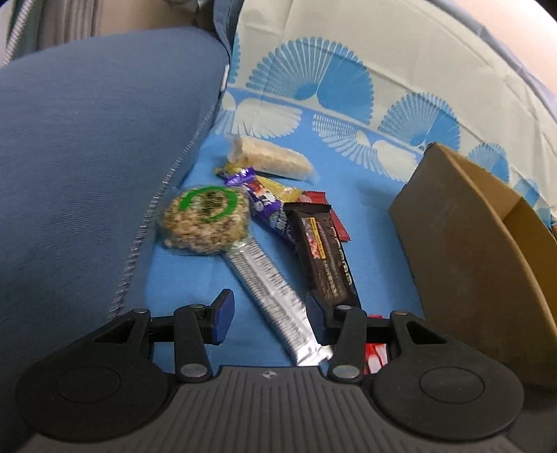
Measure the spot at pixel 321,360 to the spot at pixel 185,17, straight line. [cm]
Best guess: 71.7 centimeters.

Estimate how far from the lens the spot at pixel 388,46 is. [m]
It's 0.417 meters away.

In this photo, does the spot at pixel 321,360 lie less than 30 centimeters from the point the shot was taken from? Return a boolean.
true

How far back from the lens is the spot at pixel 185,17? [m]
The depth is 0.440 meters.

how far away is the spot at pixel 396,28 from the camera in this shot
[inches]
I'd say 15.4 inches.

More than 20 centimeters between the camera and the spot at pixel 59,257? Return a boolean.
false

